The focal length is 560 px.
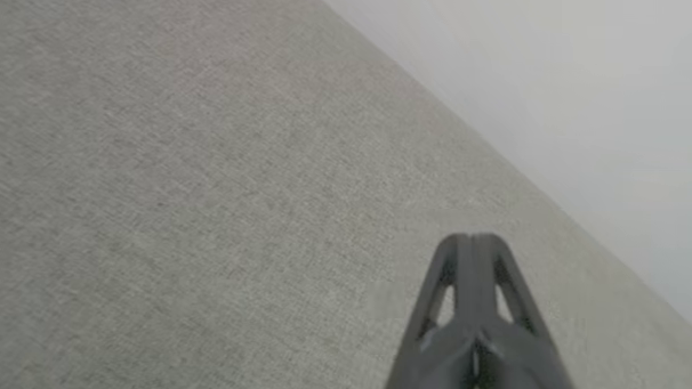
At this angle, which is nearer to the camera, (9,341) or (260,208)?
(9,341)

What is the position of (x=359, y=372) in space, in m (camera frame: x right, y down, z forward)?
(0.005, 0.070, 0.229)

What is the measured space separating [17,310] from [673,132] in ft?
2.05

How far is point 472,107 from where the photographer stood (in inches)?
24.64

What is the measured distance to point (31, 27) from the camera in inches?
10.04

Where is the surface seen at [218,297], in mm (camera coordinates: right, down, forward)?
(-45, 36, 219)

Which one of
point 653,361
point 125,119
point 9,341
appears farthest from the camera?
point 653,361

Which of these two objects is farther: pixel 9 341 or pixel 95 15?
pixel 95 15

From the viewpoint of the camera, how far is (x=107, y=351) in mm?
195

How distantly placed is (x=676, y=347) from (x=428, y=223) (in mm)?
218

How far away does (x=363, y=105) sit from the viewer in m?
0.35

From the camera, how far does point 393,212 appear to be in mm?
297

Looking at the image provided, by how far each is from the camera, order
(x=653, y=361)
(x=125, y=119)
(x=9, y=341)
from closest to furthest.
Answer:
1. (x=9, y=341)
2. (x=125, y=119)
3. (x=653, y=361)

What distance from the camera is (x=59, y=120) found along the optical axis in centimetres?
23.4

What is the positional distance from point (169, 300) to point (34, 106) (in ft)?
0.29

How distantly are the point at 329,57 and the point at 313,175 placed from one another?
4.72 inches

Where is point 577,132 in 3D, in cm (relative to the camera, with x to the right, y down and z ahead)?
(26.6, -7.2, 61.6)

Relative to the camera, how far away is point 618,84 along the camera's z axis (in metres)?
0.57

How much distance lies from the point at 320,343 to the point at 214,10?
20.7cm

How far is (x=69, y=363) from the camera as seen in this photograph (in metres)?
0.19

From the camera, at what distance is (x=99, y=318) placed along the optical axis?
199 millimetres

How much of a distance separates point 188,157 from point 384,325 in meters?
0.11

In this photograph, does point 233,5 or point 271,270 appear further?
point 233,5
